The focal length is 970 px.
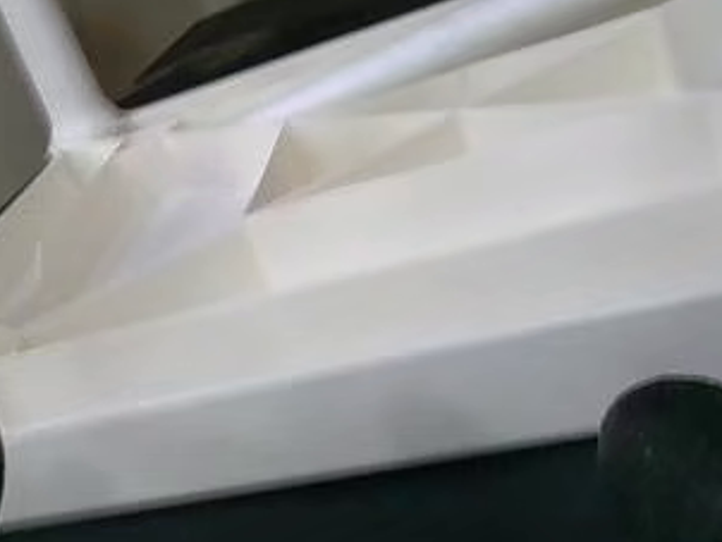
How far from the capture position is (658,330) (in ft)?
0.725

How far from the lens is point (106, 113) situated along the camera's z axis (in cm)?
56.4

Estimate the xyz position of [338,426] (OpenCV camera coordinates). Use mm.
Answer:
(-6, 39, 246)

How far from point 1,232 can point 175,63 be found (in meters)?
0.373

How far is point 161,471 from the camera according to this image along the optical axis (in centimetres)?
26.5

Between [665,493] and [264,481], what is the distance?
17.9 centimetres

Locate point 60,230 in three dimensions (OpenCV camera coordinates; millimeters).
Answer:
(-143, -20, 450)

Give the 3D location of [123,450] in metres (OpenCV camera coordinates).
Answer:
(-0.067, 0.050, 0.266)

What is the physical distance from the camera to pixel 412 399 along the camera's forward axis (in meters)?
0.240

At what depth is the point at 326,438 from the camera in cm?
24.7

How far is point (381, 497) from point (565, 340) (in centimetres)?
6.5

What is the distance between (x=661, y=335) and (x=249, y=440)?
0.103 metres

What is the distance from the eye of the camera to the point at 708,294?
0.710ft

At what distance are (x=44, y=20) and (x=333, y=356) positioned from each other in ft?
1.232

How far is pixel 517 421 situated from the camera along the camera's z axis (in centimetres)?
23.6

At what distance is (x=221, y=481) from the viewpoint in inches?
10.23

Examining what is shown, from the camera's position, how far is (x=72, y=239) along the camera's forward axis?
17.24 inches

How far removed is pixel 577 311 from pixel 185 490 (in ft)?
0.382
